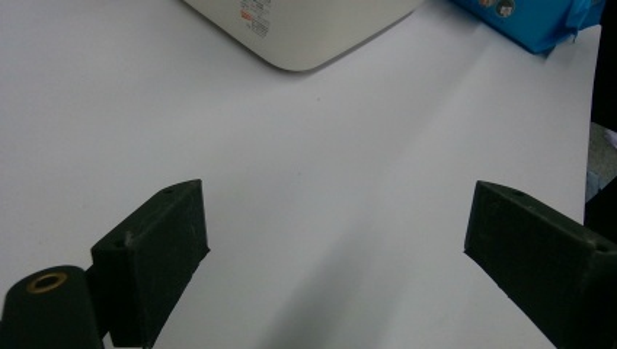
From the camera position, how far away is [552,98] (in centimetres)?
31.9

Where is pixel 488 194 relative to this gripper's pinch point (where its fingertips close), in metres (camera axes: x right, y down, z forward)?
(0.041, -0.002, -0.026)

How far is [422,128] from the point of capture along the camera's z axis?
0.25 metres

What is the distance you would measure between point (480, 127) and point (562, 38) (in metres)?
0.20

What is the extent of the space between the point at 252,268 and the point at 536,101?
1.041ft

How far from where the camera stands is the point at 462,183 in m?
0.22

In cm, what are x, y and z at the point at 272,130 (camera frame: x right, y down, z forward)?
(-2.4, -3.0, 21.5)

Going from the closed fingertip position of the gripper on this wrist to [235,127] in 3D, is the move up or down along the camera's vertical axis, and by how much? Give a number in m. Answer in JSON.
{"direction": "up", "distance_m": 0.039}

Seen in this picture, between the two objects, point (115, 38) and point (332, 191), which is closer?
point (332, 191)

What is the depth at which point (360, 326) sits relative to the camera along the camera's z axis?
155mm

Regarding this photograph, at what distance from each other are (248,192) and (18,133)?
5.13 inches

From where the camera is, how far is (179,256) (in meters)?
0.08

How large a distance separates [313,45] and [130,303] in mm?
203

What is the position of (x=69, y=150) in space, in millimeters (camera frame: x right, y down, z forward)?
(-133, -14, 174)

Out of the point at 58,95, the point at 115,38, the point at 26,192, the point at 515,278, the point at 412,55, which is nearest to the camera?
the point at 515,278

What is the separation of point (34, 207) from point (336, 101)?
0.643ft

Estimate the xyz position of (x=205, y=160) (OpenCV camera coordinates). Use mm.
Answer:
(-62, -9, 190)

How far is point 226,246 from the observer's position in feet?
0.54

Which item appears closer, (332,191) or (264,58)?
(332,191)

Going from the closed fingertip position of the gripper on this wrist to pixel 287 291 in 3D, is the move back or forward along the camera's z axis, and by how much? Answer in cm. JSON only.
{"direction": "forward", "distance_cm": 4.4}

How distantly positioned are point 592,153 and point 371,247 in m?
1.79

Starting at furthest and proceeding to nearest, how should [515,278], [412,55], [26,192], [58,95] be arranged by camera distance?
[412,55]
[58,95]
[26,192]
[515,278]

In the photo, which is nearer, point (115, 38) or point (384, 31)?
point (115, 38)

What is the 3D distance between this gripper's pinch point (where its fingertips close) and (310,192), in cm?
8.0

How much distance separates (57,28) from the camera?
22.5cm

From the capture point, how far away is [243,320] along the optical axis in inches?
5.74

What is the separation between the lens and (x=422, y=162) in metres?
0.23
